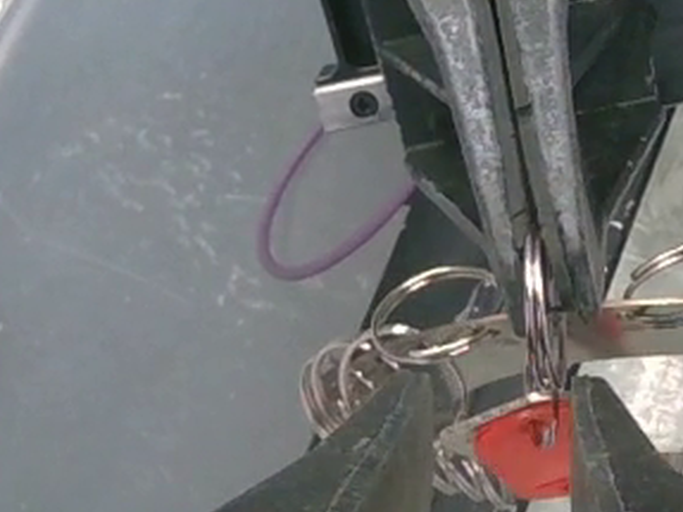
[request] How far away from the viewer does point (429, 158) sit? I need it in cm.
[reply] Around 19.7 cm.
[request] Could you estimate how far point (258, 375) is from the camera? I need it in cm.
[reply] It's roughly 57.8 cm from the lens.
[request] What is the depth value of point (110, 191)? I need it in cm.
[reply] Around 68.1 cm.
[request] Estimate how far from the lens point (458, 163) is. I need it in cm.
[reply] 19.1 cm from the camera.
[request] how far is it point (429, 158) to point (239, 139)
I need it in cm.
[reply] It comes to 46.2 cm.
